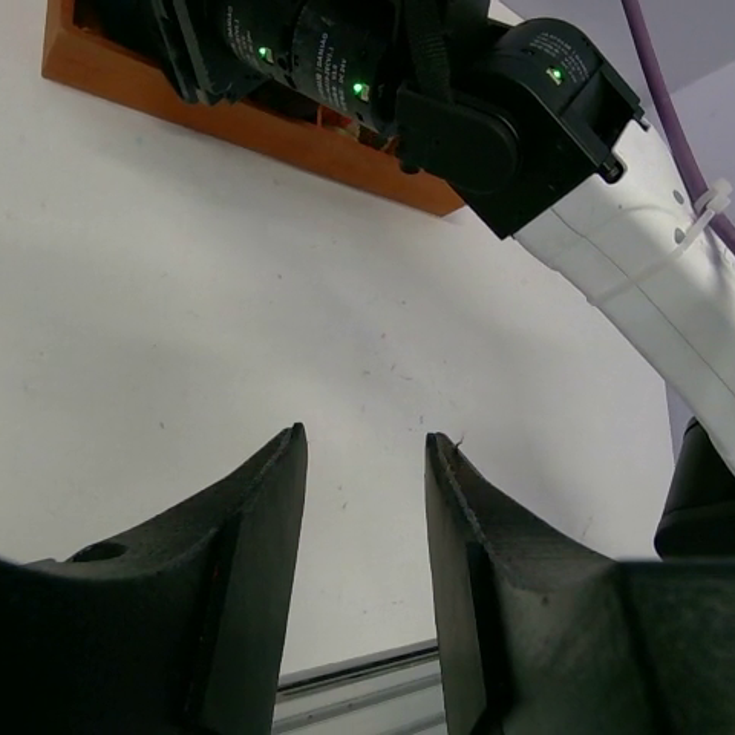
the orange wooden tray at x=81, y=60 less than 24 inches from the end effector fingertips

Yes

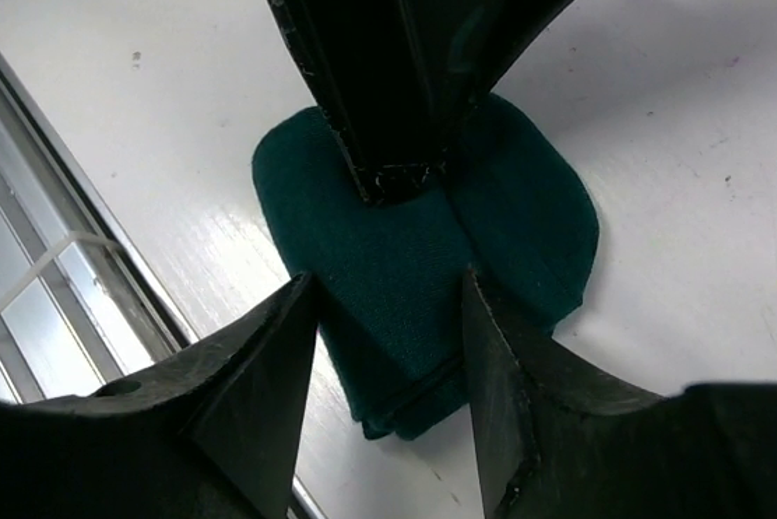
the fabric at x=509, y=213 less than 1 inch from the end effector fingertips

No

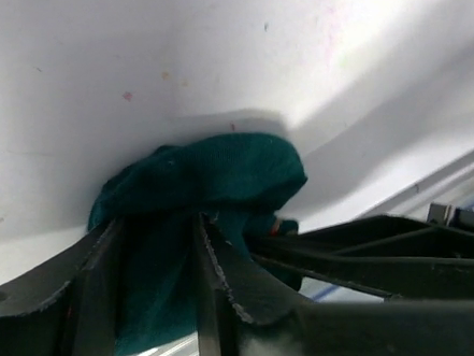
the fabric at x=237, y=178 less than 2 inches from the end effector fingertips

Yes

